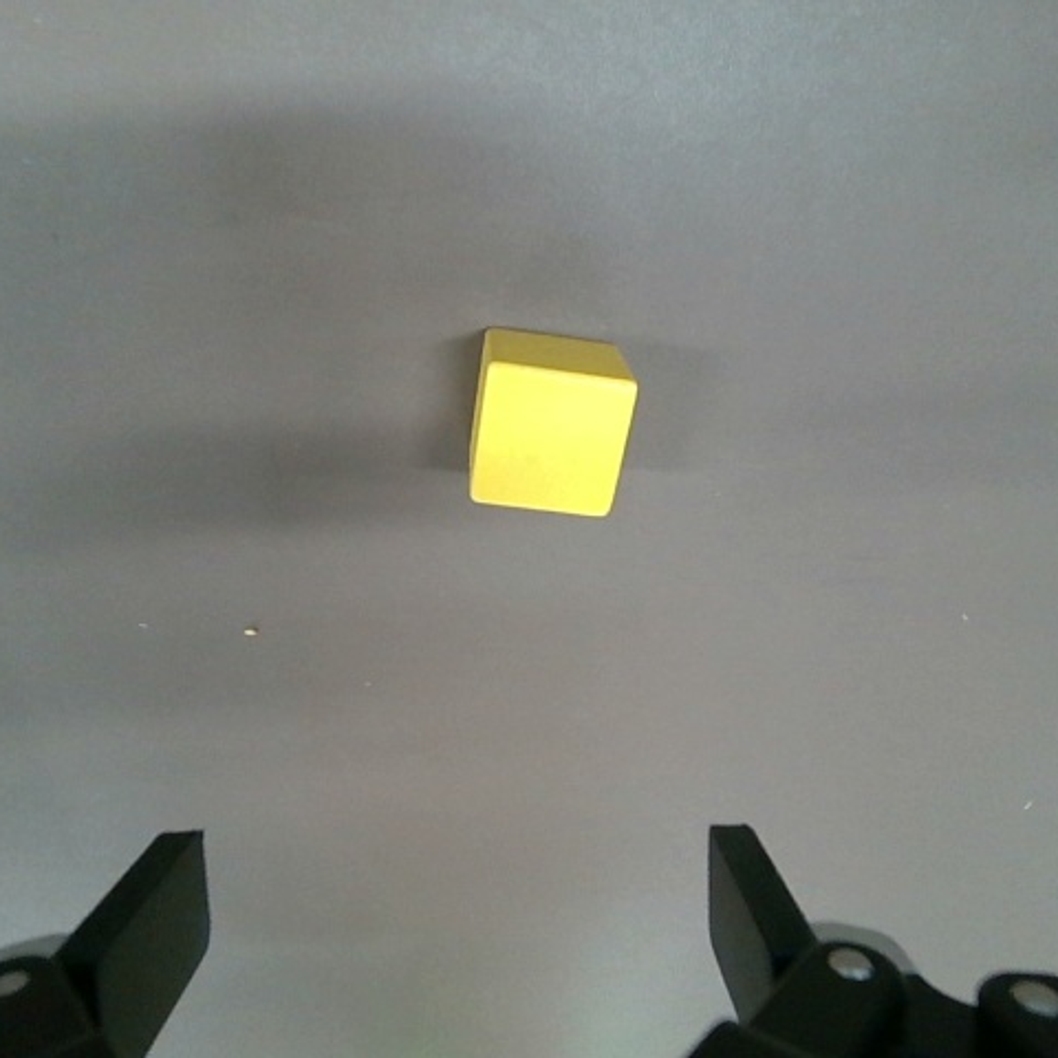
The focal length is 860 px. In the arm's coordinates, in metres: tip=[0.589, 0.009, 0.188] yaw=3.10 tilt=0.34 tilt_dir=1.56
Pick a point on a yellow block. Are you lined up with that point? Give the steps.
Yellow block: at (556, 402)
Going straight down, the gripper lands at: (475, 470)
Error right in the image ≈ 0.027 m
Error up in the image ≈ 0.042 m
Image right, in the arm's axes = (cos(yaw), sin(yaw)) = (cos(3.10), sin(3.10)) = (-0.999, 0.042)
Image up, in the arm's axes = (-sin(yaw), cos(yaw)) = (-0.042, -0.999)
Move = error right · image right + error up · image up = 0.027 · (-0.999, 0.042) + 0.042 · (-0.042, -0.999) = (-0.029, -0.041) m
Goal = tip + move = (0.589, 0.009) + (-0.029, -0.041) = (0.560, -0.032) m
Distance to move = √((-0.029)² + (-0.041)²) = 0.050 m
Lined up (within 0.02 m)? 0.050 ≥ 0.02, so no
